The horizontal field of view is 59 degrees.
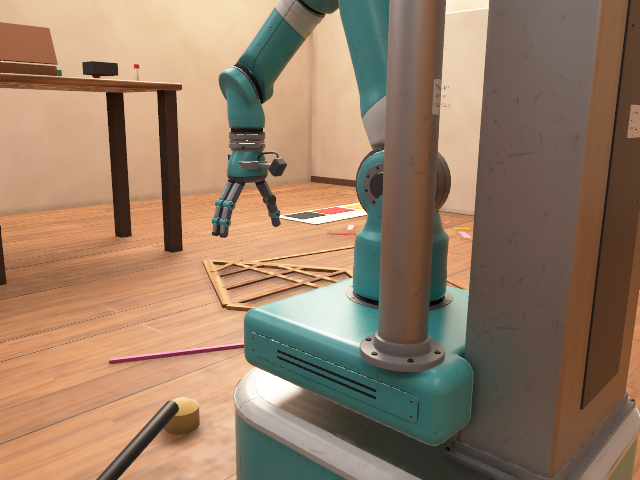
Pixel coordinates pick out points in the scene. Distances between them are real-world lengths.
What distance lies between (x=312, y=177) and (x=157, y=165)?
65.05 inches

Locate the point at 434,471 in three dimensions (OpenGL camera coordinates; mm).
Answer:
(120, -242, -596)

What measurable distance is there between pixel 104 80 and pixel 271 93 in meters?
1.53

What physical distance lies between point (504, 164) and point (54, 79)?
6.440ft

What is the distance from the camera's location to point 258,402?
29.00 inches

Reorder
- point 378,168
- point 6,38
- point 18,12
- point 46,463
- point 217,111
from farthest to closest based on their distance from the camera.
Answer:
point 217,111 → point 18,12 → point 6,38 → point 46,463 → point 378,168

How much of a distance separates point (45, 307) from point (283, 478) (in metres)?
1.41

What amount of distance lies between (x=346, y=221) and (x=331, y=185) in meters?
1.82

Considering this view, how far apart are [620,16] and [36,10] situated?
372.6cm

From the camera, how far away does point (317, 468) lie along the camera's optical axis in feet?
2.12

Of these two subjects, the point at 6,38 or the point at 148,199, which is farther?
the point at 148,199

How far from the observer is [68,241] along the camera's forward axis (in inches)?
108.99

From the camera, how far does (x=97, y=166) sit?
3855 millimetres

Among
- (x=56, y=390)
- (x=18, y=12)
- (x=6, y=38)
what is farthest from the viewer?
(x=18, y=12)

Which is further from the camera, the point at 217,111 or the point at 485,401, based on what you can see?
the point at 217,111

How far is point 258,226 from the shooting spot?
320.3 cm

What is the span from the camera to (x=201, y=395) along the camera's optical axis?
1261mm

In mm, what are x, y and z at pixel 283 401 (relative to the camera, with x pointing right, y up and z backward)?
(-47, -209, -738)

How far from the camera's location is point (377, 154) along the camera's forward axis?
0.73 m

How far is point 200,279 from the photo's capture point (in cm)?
215.4

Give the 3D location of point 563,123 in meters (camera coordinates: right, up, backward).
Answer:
(0.212, 0.102, -0.497)

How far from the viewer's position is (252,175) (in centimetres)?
92.8

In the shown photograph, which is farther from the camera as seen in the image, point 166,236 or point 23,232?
point 23,232
